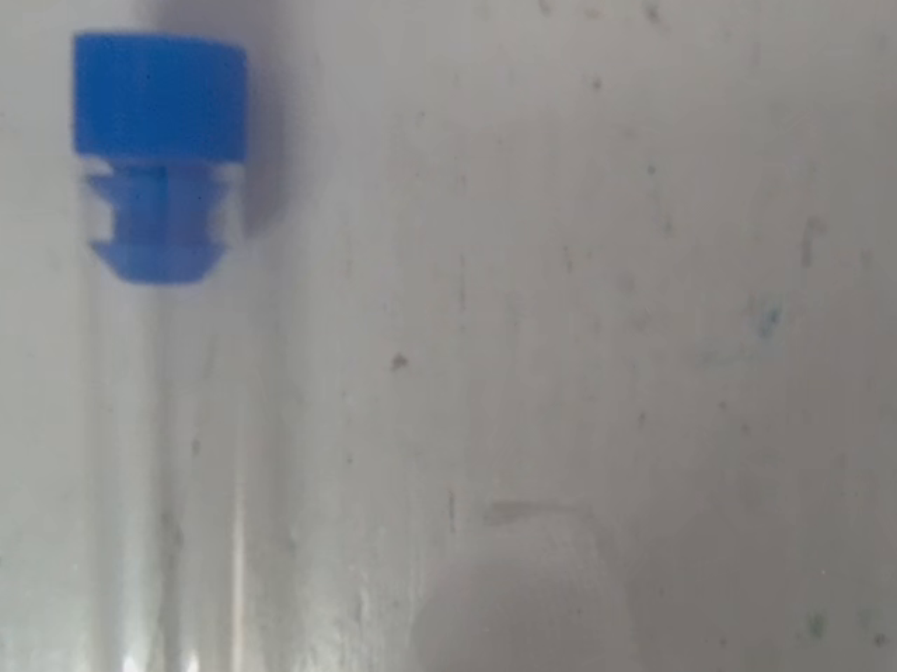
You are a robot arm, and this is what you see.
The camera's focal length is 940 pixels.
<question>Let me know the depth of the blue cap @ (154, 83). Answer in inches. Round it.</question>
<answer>roughly 3 in</answer>
